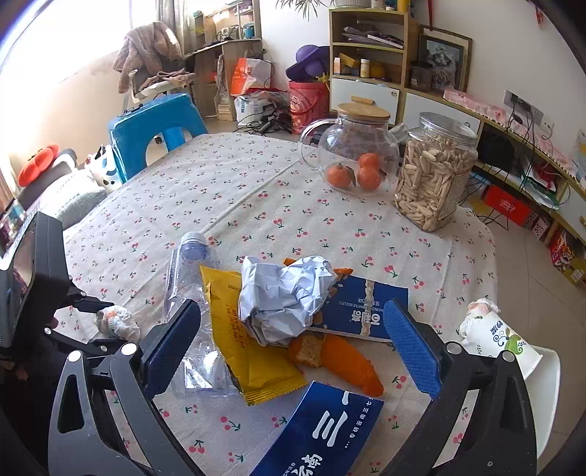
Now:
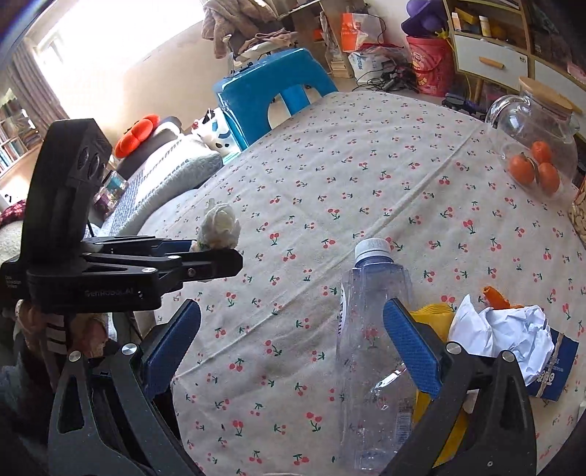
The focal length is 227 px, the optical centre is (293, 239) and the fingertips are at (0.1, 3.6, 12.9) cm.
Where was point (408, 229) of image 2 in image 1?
[226, 230]
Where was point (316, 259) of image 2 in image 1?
[161, 256]
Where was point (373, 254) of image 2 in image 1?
[188, 241]
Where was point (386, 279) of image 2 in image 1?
[195, 256]
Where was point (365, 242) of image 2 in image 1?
[186, 235]
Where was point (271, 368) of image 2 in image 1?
[132, 337]
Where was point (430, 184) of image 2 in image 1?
[250, 198]
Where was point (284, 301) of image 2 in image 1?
[138, 288]
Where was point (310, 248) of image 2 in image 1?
[157, 250]
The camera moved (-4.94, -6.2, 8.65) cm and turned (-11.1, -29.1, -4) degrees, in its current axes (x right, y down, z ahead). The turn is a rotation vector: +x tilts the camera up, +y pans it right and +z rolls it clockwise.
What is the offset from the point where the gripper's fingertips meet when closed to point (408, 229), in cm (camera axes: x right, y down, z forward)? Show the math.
In image 1: (226, 230)
Lens distortion: too large to triangulate
Estimated depth ≈ 20.9 cm
Right of the camera ≈ 11.7 cm
Down from the camera ≈ -1.0 cm
From the fingertips = (right, down, depth) - fingertips = (11.7, -1.0, 20.9) - (0.1, 3.6, 12.9) = (11.6, -4.6, 8.0) cm
Between the fingers? no
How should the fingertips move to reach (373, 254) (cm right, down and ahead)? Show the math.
In image 1: (188, 241)
Lens distortion: too large to triangulate
Estimated depth ≈ 16.9 cm
Right of the camera ≈ 6.2 cm
Down from the camera ≈ 1.2 cm
From the fingertips = (right, down, depth) - fingertips = (6.2, 1.2, 16.9) - (0.1, 3.6, 12.9) = (6.1, -2.4, 4.0) cm
Between the fingers? no
